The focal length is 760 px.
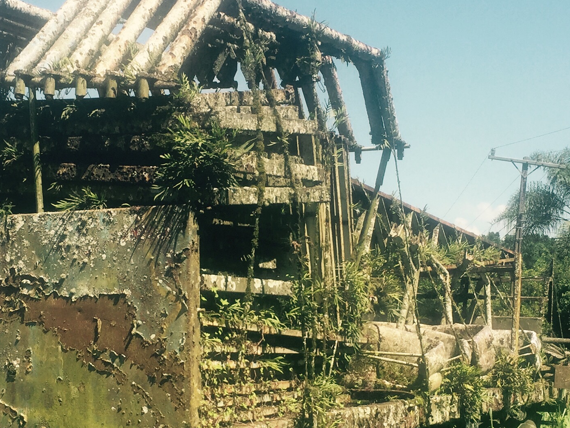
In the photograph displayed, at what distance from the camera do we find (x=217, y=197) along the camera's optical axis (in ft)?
11.4

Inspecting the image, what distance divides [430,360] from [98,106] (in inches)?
96.9

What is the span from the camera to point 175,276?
311 centimetres

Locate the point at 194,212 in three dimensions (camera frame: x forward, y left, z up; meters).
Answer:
(3.29, 0.39, 0.00)

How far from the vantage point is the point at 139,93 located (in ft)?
12.8

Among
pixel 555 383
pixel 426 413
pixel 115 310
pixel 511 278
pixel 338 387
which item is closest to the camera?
pixel 115 310

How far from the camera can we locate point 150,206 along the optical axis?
3354mm

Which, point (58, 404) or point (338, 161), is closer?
point (58, 404)

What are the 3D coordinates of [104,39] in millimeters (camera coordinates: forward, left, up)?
(4335, 1017, 970)

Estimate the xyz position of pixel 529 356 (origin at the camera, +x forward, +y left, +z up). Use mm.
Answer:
(6560, -2111, -1242)

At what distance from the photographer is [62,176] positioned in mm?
4120

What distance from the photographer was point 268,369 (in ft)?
12.0

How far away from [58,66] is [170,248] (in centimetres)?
143

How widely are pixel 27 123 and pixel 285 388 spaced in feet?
6.55

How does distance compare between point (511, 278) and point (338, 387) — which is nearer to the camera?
point (338, 387)

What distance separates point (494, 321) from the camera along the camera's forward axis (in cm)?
1151

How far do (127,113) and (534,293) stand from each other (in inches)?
882

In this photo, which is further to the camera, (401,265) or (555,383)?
(555,383)

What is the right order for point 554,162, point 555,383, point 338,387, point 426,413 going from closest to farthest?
1. point 338,387
2. point 426,413
3. point 555,383
4. point 554,162

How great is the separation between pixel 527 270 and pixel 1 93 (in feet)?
75.1

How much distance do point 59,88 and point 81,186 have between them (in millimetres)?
514

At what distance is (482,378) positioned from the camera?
526 cm

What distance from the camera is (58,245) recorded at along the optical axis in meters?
3.27
